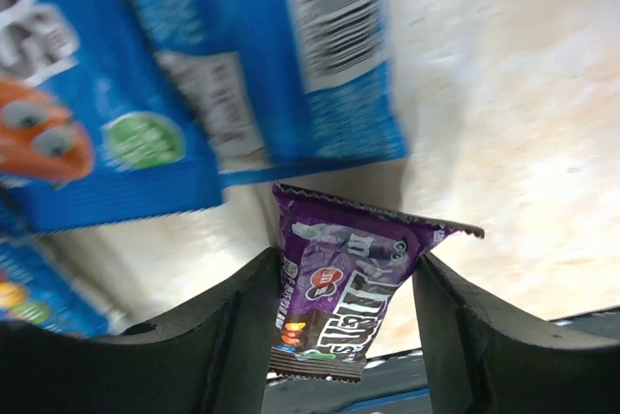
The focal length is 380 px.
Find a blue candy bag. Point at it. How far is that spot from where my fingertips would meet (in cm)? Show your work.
Where the fingertips would meet: at (346, 254), depth ≈ 14.9 cm
Blue candy bag: at (274, 63), depth ≈ 7.6 cm
Ahead = object depth − fingertip depth = 7.6 − 14.9 = -7.3 cm
Right of the fingertips ≈ -1.5 cm
Down from the fingertips ≈ -4.8 cm
Total distance = √(ahead² + right² + down²) = √((-7.3)² + (-1.5)² + (-4.8)²) = 8.9 cm
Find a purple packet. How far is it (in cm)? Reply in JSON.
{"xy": [354, 244], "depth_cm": 12.3}
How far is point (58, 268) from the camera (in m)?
0.119
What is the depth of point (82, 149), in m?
0.086
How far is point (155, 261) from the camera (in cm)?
14.4
